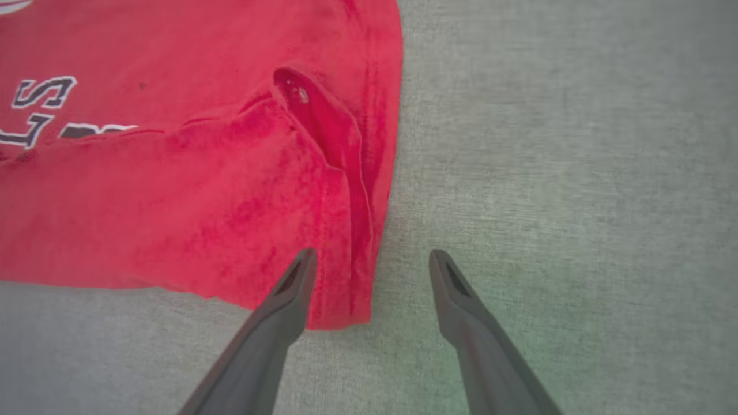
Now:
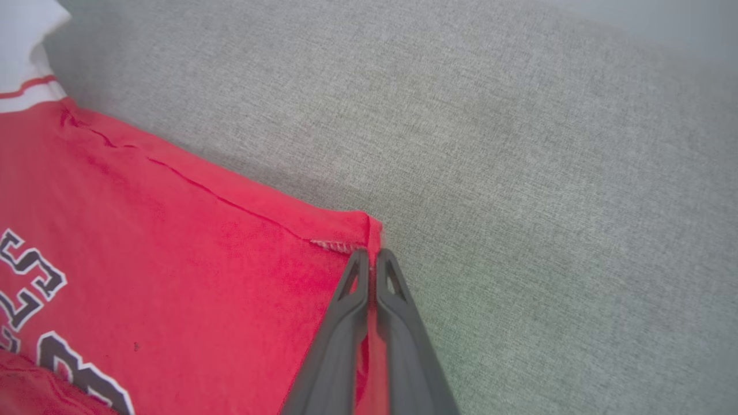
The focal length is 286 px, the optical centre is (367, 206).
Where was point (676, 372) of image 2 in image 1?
[621, 38]
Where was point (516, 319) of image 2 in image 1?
[442, 53]
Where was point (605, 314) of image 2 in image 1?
[525, 17]
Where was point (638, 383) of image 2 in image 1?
[585, 59]
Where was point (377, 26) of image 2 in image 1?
out of view
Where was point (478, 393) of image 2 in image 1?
[430, 129]
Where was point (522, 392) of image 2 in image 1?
[472, 111]
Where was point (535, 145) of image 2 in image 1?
out of view
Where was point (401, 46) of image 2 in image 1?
out of view
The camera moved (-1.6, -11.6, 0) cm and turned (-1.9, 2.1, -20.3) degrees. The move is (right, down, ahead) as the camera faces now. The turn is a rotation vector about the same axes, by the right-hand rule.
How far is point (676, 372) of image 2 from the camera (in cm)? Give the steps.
Same point in image 1: (621, 38)
Lens distortion: too large to triangulate
Depth by eye: about 12.7 cm
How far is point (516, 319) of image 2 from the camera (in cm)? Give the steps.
Same point in image 1: (442, 53)
Lens distortion: small
Corrected for the turn = (442, 53) rotated by (1.9, -2.1, 20.3) degrees = (482, 77)
Parallax in y = 77 - 319 = -242 px
Pixels from centre = 77 - 206 = -129 px
Depth = (focal length * move down - pixels from centre * move ahead) / parallax = (286 * (-11.6) - (-129) * 0) / (-242) = (-3317.6 - 0) / (-242) = -3317.6 / (-242) = 13.7 cm
